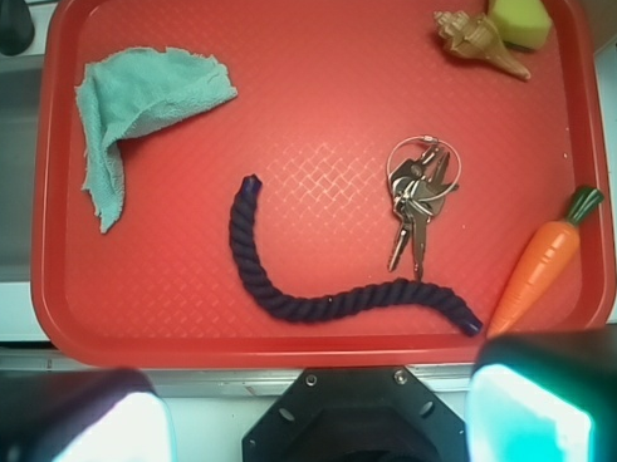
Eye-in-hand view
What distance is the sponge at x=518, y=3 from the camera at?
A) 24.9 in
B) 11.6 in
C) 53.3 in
B)
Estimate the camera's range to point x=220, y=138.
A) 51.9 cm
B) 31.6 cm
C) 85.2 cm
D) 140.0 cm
B)
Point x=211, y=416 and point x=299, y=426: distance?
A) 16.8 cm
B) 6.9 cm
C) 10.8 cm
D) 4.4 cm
B)
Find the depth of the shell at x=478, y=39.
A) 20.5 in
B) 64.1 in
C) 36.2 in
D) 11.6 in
D)
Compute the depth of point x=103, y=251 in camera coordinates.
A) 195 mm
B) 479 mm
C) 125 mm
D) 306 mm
D)
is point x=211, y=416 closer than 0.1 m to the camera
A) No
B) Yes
A)
